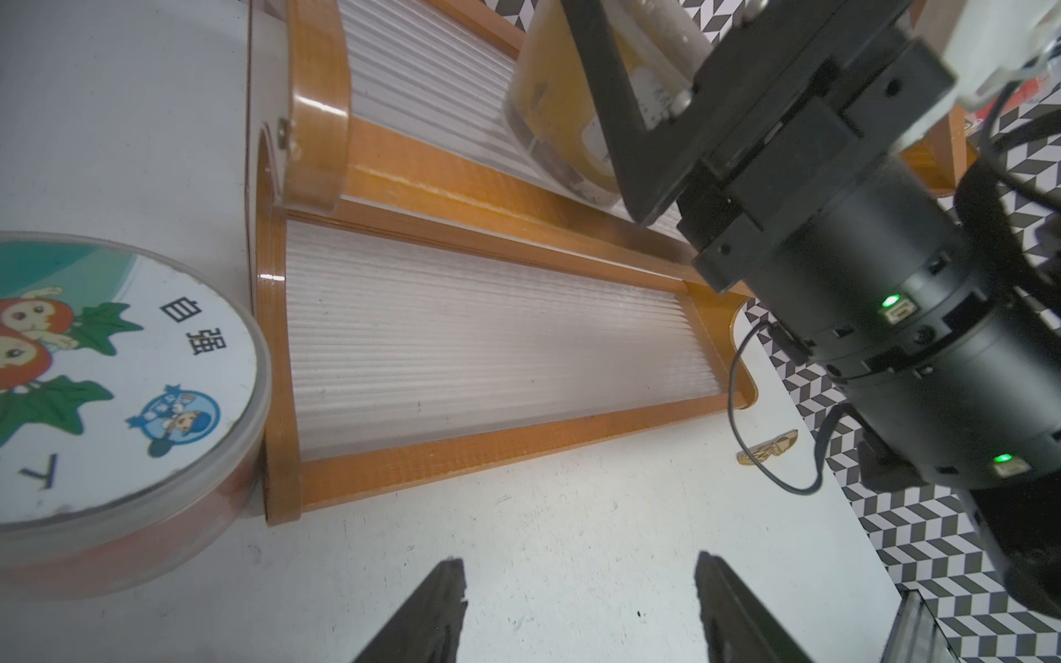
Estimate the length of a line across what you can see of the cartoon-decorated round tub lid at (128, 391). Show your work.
True size ~ 7.1 cm
Opposite edges: (128, 252), (128, 496)
Size in pixels = 496 - 252 = 244 px
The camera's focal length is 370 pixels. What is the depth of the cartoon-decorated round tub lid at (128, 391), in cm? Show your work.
Depth = focal length * true size / size in pixels = 370 * 7.1 / 244 = 10.8 cm
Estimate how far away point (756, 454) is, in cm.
47.6
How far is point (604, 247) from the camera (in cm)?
15.0
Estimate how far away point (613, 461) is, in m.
0.323
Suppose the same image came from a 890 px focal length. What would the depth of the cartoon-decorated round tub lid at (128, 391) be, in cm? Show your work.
Depth = focal length * true size / size in pixels = 890 * 7.1 / 244 = 25.9 cm
